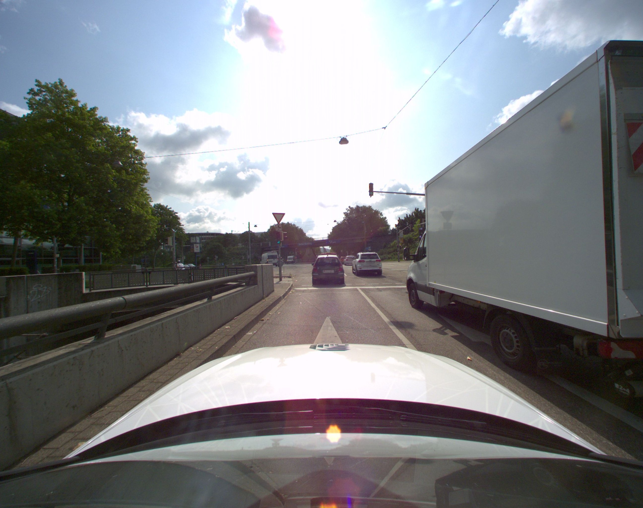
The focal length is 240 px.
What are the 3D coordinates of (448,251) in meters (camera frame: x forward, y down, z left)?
(4.41, -0.02, -2.24)

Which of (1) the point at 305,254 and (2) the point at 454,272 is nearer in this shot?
(2) the point at 454,272

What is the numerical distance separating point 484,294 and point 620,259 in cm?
134

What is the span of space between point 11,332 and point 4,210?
17235 mm

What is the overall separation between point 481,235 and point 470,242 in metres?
0.28

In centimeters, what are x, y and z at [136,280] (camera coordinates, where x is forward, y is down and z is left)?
(1105, 128, 871)

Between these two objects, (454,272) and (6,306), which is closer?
(454,272)

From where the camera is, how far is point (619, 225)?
2.32 meters

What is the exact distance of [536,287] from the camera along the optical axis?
255 cm

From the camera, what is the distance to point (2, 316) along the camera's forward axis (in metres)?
7.32

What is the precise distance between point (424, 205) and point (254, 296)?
5123 mm

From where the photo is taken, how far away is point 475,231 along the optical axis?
3.59 m

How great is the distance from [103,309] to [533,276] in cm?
1275

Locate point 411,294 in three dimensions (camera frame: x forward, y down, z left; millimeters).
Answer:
(7059, 1198, -2521)

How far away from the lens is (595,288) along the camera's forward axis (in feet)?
7.37

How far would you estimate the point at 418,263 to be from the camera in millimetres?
5858

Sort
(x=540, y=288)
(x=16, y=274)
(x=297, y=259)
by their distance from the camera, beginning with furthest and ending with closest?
(x=297, y=259) → (x=16, y=274) → (x=540, y=288)

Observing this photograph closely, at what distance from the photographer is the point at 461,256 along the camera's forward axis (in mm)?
3959

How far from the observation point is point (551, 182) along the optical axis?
2.30m

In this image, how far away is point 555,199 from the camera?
2.35 m

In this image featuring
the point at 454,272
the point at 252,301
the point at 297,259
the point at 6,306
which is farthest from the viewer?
the point at 297,259

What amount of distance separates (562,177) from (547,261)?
828 millimetres

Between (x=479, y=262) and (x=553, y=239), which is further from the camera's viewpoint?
(x=479, y=262)
